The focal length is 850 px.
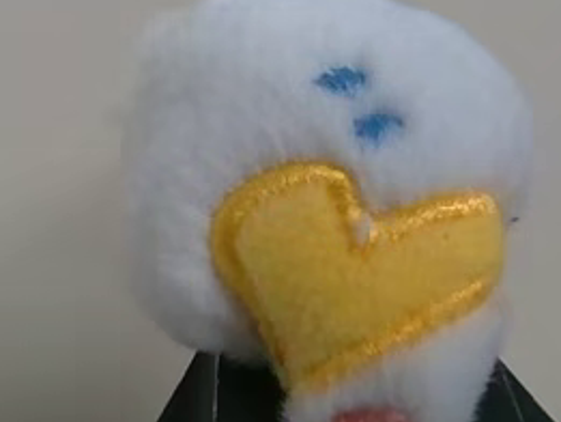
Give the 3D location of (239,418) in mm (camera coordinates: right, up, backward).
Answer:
(-3, -17, -69)

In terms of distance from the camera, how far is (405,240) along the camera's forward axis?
6.9 cm

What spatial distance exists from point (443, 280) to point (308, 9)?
27 millimetres

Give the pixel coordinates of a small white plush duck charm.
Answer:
(312, 166)

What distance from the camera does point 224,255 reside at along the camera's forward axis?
0.071 meters

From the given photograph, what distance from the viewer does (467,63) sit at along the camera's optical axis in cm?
7.9

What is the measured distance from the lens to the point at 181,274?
0.237 ft

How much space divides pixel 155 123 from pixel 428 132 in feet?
0.078

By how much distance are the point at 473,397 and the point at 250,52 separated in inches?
1.35

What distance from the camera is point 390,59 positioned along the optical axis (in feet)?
0.247

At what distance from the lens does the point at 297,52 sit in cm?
7.4

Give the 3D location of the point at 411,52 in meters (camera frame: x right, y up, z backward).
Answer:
(0.011, 0.014, -0.077)

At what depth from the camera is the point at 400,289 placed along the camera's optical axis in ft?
0.222

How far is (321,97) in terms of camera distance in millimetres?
72
